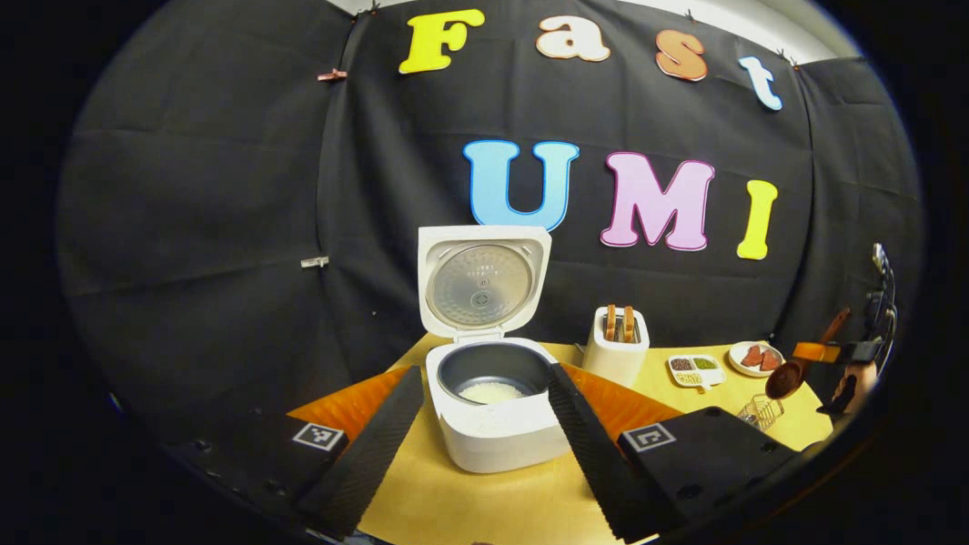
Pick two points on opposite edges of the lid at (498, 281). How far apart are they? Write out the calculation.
Physical size ≈ 24.3 cm
Edge pixels: (418, 281), (542, 281)
Size in pixels = 542 - 418 = 124 px
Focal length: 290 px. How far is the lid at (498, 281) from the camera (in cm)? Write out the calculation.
Distance = focal length × physical size / size in pixels = 290 × 24.3 / 124 = 56.8 cm
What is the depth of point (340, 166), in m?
0.88
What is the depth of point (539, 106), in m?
0.77
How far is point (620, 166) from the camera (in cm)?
74.7
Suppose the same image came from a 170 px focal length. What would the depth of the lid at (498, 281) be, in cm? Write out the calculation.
Distance = focal length × physical size / size in pixels = 170 × 24.3 / 124 = 33.3 cm
